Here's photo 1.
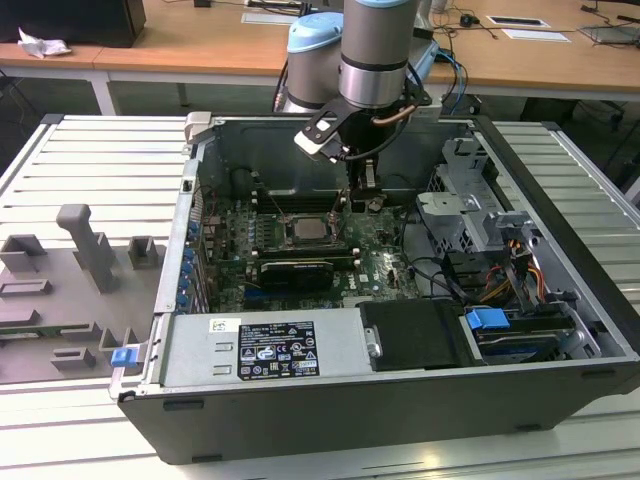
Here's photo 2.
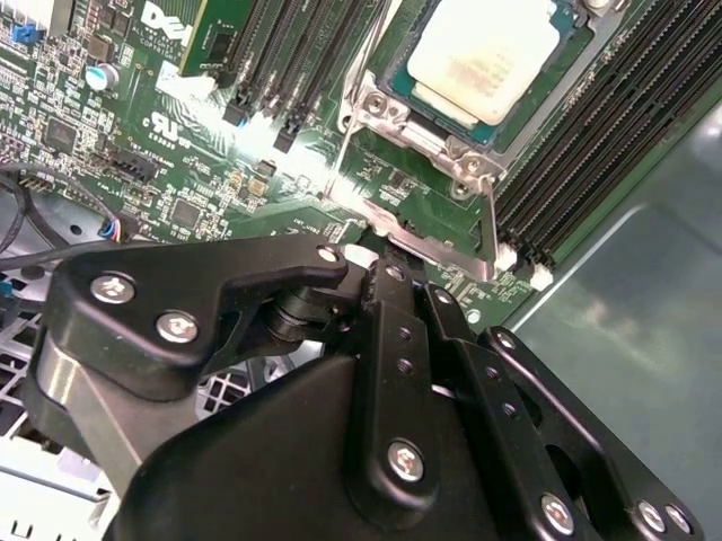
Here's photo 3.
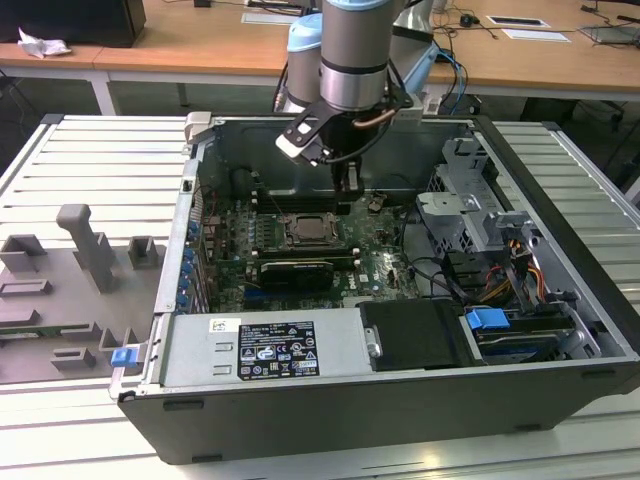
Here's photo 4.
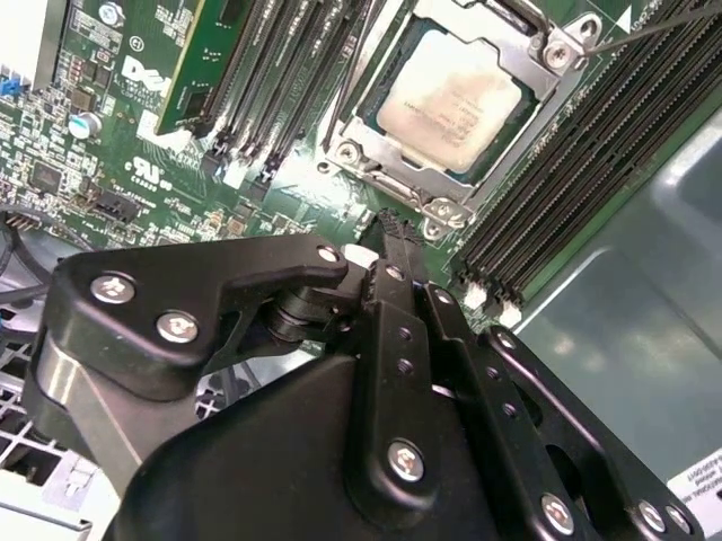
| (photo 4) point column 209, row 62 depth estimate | 15 centimetres |
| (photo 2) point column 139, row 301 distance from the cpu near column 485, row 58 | 14 centimetres |
